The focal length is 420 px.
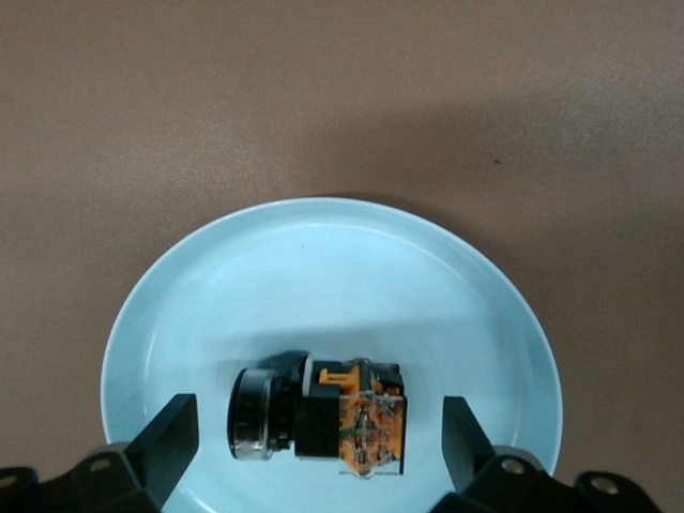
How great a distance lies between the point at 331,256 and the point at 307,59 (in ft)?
0.24

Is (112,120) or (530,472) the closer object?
(530,472)

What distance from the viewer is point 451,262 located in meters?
0.16

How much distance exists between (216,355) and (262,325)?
0.03 metres

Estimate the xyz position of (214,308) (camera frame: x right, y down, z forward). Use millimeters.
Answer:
(-53, 22, 174)

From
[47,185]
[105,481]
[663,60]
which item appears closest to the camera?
[105,481]

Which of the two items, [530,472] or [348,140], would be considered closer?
[530,472]

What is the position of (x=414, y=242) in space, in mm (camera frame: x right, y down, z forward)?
(27, -5, 157)

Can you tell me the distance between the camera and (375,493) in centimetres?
18.8

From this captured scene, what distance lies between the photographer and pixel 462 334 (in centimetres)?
16.7

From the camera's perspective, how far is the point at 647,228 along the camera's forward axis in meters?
0.16

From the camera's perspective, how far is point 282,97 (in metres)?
0.16

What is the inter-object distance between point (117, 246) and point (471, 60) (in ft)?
0.53

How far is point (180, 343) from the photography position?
6.99 inches

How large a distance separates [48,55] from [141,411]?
0.15m

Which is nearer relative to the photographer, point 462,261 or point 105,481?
point 105,481

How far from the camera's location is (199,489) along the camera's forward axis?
19.2 centimetres

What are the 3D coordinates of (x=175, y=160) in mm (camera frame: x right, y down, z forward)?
(-67, -39, 167)

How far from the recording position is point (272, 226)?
16.0cm

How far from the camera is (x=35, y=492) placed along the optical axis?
0.323 feet

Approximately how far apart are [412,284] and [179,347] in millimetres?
103

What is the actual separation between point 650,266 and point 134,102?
21.5 cm

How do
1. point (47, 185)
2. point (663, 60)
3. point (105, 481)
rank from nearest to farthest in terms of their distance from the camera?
point (105, 481)
point (663, 60)
point (47, 185)
